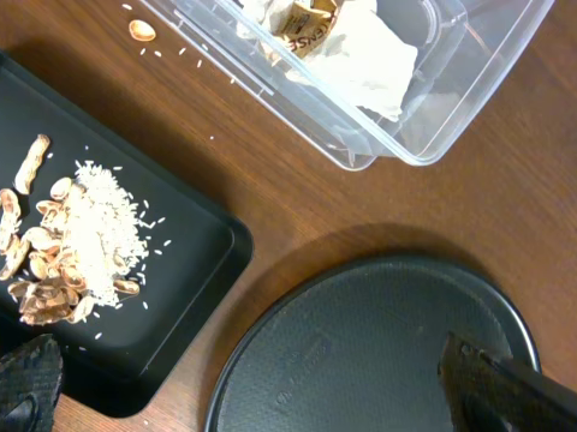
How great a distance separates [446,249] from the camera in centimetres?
41.2

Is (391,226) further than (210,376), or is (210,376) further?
(391,226)

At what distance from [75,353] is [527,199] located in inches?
18.48

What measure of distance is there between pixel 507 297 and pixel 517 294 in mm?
38

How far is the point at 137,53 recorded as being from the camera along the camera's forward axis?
1.013 ft

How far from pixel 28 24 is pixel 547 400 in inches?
14.66

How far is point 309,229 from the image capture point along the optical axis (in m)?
0.37

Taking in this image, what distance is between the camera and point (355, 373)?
0.39m

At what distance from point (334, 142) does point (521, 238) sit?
238 mm

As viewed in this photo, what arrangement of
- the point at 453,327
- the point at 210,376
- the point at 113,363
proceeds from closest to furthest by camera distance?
the point at 113,363 → the point at 210,376 → the point at 453,327

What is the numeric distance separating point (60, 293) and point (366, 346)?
28.5cm

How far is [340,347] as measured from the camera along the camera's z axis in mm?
386

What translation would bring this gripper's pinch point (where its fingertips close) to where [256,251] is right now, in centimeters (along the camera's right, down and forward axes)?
(-2.0, -0.2, 26.0)

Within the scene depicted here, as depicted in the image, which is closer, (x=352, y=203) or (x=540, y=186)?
(x=352, y=203)

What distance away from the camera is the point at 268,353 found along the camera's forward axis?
14.38 inches

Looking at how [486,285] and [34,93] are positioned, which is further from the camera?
[486,285]

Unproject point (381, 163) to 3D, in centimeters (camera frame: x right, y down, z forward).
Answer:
(8.8, -5.0, 38.1)

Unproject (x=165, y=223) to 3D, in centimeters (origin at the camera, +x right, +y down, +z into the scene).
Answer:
(-10.6, 0.7, 32.7)

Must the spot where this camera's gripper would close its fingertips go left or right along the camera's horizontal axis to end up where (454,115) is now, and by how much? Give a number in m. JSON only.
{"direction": "right", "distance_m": 0.125}

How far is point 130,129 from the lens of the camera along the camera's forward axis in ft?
1.03

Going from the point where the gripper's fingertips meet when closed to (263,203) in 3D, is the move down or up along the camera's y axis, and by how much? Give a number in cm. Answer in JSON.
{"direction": "up", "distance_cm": 4.5}

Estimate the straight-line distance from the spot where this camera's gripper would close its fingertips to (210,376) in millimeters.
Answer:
291

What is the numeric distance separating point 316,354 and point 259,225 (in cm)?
13.9

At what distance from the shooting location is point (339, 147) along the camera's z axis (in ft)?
1.19

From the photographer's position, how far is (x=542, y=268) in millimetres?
450

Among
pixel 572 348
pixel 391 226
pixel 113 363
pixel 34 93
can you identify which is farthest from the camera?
pixel 572 348

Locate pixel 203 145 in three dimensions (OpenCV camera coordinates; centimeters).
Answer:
(-7.3, -6.0, 33.2)
